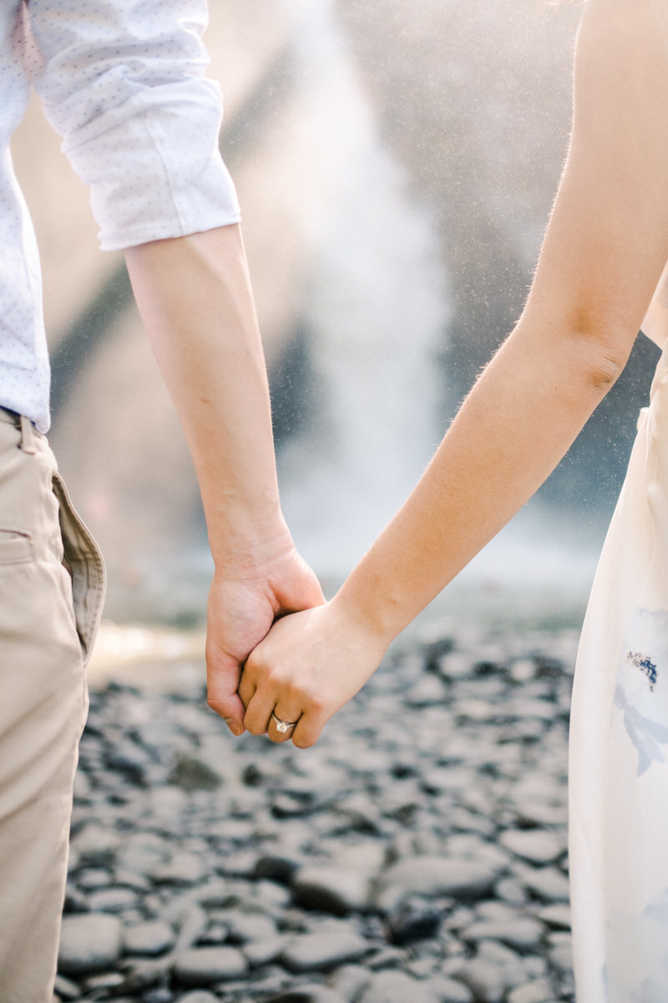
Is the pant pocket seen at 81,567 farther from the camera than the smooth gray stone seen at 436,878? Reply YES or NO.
NO
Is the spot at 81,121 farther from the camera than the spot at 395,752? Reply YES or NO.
NO
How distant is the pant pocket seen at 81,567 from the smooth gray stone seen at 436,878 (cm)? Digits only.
99.2
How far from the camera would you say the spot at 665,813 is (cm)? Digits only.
74.3
